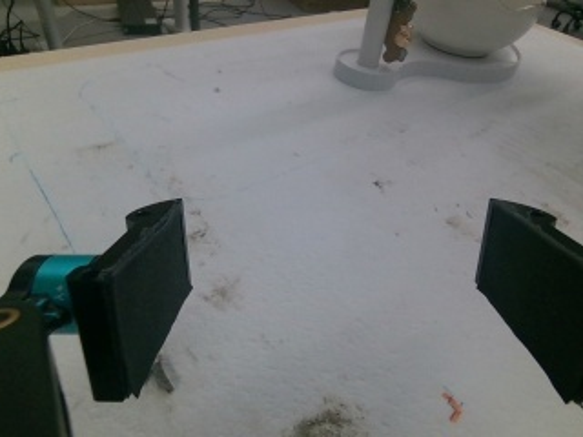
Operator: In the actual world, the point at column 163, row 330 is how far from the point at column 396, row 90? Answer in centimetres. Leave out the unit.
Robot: 33.1
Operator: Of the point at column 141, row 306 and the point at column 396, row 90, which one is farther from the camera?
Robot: point at column 396, row 90
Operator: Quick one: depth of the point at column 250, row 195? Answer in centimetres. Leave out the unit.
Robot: 23.0
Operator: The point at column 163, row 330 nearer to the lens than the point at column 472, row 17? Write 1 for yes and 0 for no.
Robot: 1
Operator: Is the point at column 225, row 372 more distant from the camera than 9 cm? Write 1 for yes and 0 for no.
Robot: 1
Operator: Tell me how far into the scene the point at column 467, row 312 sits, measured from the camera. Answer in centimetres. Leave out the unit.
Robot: 18.8
